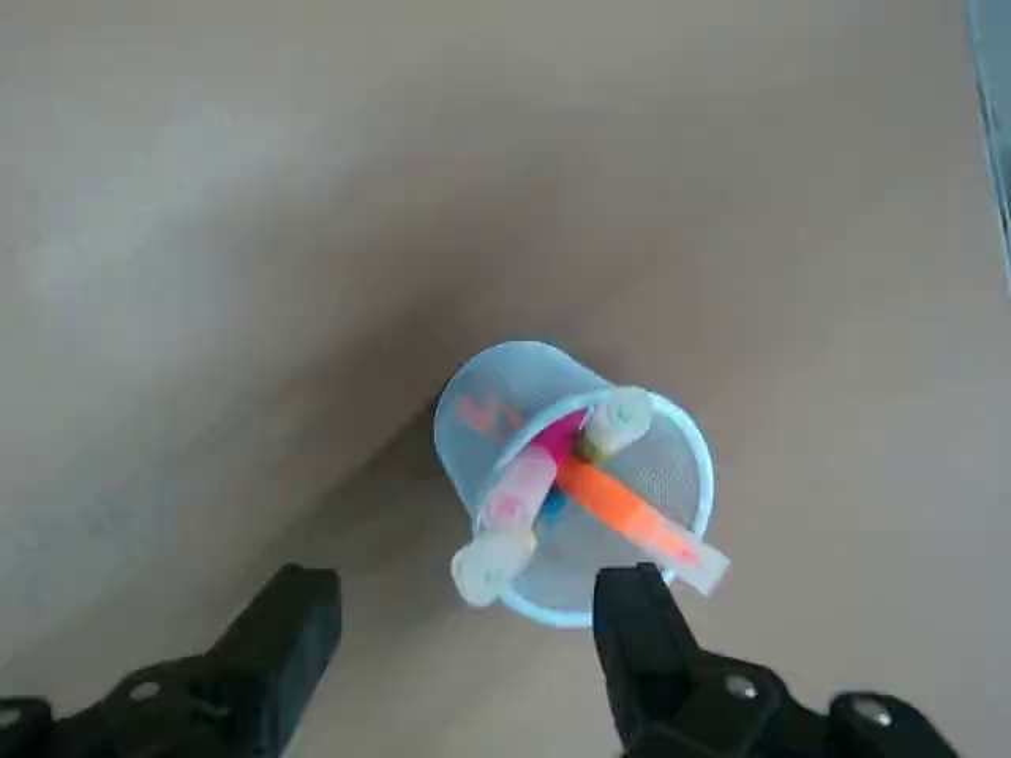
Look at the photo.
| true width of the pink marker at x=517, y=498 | 0.015 metres |
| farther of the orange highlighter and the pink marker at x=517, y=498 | The orange highlighter |
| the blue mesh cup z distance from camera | 0.237 metres |
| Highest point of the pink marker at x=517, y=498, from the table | 0.115 metres |
